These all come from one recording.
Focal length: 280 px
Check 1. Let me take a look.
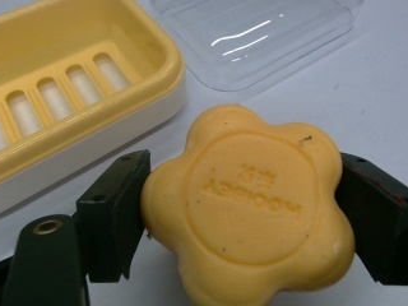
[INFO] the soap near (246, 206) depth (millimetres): 68
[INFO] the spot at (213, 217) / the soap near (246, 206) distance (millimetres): 9
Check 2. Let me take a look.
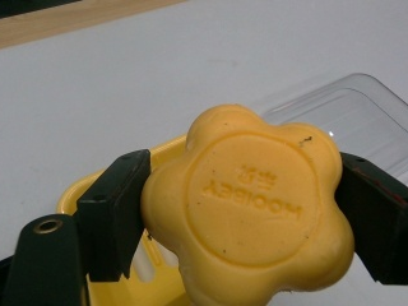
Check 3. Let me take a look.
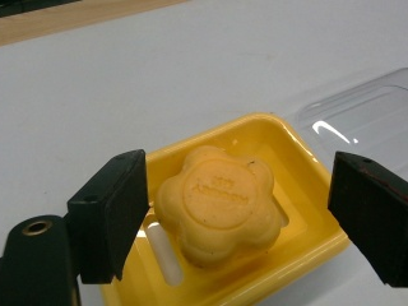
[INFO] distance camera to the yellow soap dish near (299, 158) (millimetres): 164
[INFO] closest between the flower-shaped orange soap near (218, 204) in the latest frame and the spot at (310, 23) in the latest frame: flower-shaped orange soap near (218, 204) in the latest frame
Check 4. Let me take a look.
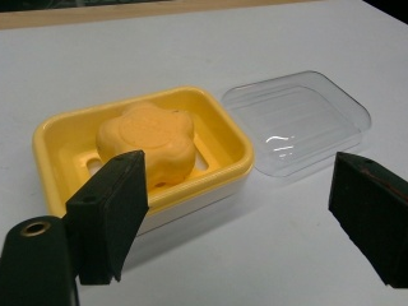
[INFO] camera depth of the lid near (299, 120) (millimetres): 271
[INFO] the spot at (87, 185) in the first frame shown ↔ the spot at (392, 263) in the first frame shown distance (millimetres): 128
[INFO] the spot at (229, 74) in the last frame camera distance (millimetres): 310
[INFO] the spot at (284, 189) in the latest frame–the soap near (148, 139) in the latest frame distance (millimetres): 113
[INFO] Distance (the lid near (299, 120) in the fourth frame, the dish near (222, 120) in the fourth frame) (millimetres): 102
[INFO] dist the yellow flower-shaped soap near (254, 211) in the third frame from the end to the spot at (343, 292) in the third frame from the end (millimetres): 144
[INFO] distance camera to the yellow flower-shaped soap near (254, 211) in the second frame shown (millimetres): 69
